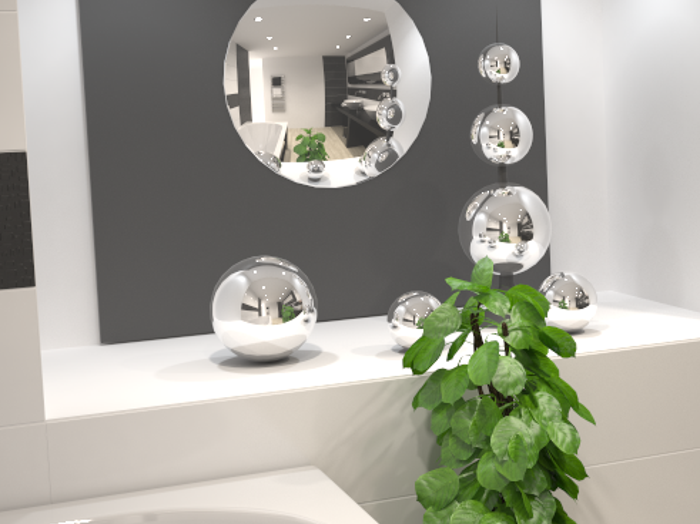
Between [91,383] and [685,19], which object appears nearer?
[91,383]

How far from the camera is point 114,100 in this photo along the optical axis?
3.48 m

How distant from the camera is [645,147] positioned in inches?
146

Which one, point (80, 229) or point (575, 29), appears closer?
point (80, 229)

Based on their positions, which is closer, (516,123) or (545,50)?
(516,123)

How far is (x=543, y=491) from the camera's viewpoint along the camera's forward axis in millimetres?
2681

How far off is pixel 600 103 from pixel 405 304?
3.94 ft

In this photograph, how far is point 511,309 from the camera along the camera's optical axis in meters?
2.82

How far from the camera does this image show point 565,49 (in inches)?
153

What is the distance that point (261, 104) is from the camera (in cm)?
356

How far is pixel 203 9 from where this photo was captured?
3.52 metres

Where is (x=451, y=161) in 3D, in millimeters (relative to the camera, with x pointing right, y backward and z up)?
(304, -3777, 302)

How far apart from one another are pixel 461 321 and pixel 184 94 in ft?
4.08

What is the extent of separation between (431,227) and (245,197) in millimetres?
567

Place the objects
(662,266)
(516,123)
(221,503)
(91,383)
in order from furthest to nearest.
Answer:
(662,266) > (516,123) > (91,383) > (221,503)

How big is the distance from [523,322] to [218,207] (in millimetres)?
1191

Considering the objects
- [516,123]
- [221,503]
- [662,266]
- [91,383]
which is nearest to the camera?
[221,503]

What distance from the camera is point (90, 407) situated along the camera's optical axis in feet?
9.14

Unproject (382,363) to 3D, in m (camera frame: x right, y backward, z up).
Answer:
(0.08, -3.06, -0.24)

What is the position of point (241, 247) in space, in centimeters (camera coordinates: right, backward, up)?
(-30, -362, 4)

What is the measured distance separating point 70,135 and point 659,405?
5.62ft

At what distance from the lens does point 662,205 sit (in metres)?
3.65

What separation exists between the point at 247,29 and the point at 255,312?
93 centimetres
